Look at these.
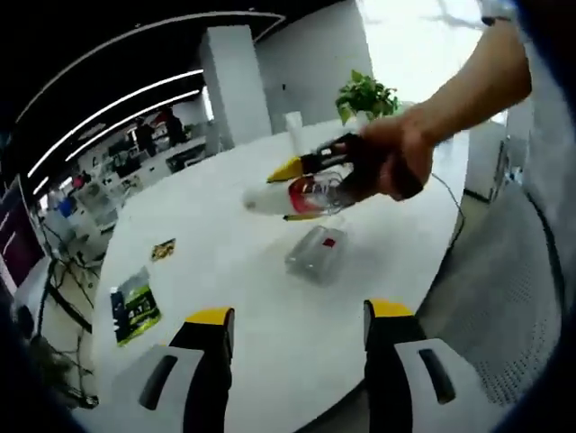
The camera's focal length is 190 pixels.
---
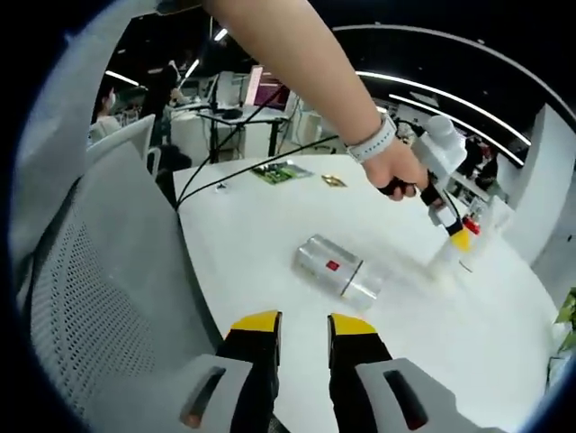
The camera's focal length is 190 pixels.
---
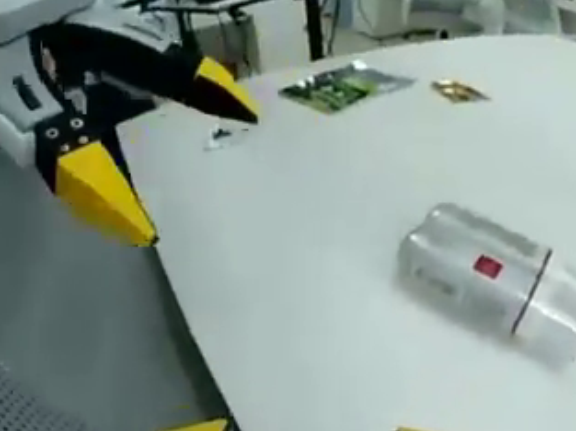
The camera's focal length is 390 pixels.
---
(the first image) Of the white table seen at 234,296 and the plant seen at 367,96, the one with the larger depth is the plant.
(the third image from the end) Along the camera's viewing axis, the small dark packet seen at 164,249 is thirty-five centimetres out.
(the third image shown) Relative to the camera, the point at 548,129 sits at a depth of thirty-eight centimetres.
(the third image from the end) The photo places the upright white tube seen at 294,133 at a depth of forty-four centimetres.
